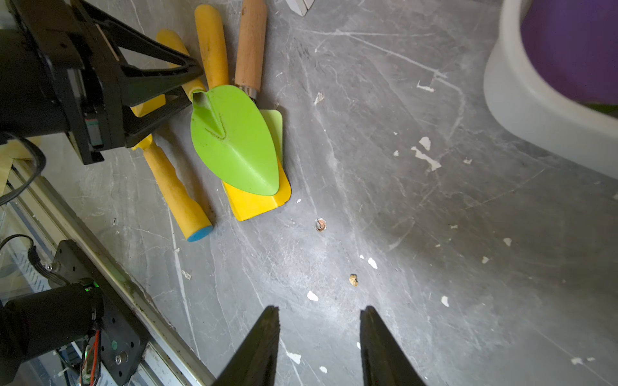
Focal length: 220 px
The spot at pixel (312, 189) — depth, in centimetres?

19.4

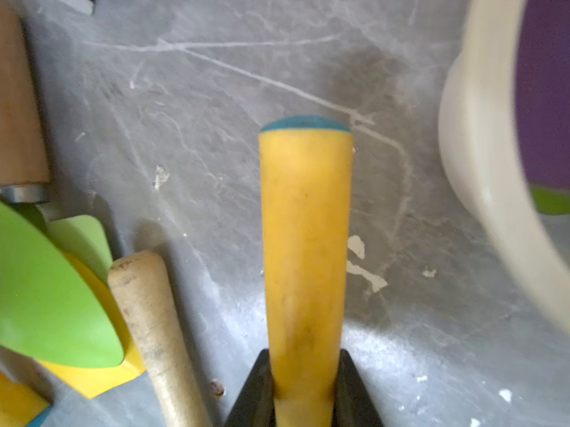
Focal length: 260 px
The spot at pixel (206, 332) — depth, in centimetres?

13.7

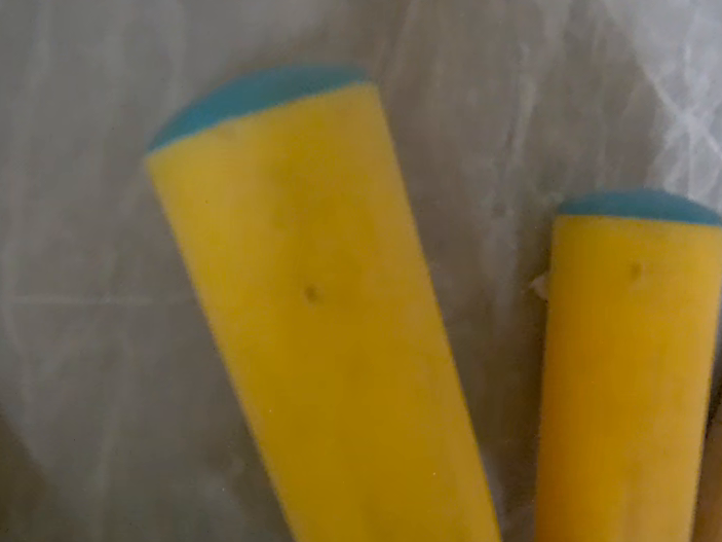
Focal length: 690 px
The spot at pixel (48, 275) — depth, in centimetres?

8.4

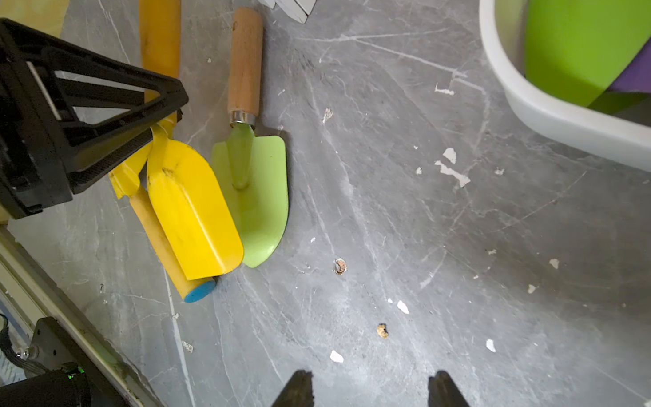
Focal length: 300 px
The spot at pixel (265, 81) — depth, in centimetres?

26.2

